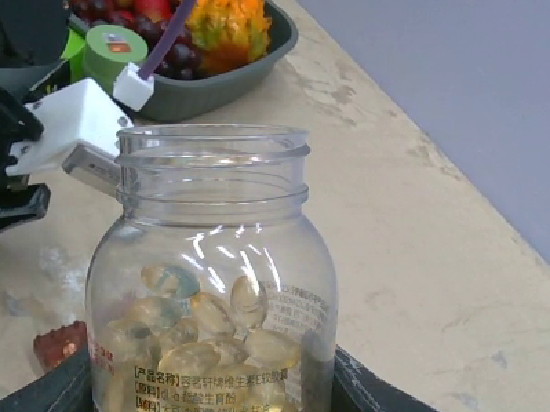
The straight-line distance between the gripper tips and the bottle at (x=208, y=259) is 0.06m.
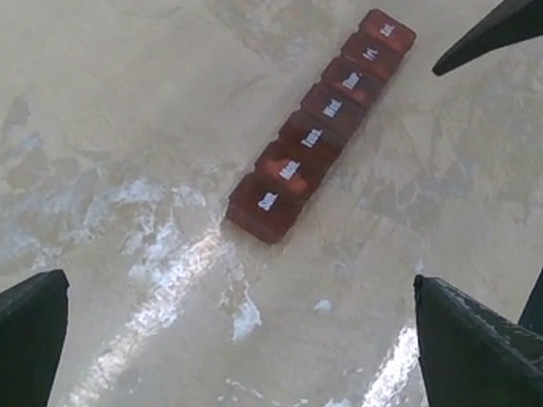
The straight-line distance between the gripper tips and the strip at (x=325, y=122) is 0.26m.
